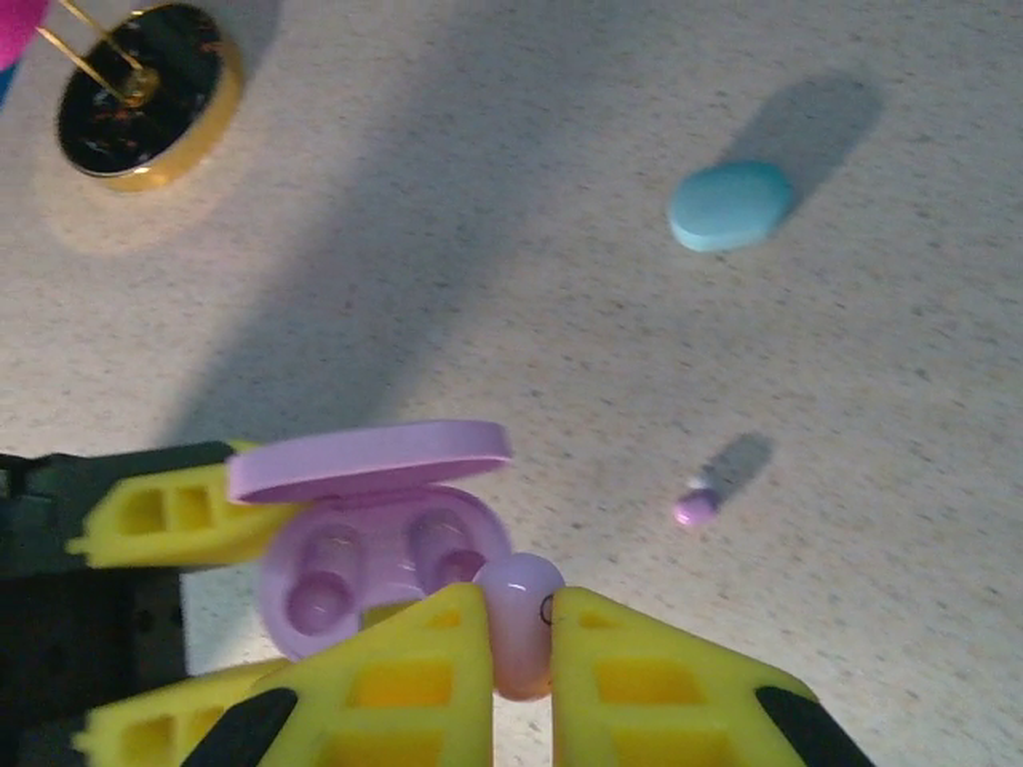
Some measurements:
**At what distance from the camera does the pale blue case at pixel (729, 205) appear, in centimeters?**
31.6

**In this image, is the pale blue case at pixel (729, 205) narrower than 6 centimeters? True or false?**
True

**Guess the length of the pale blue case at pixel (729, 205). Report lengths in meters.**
0.063

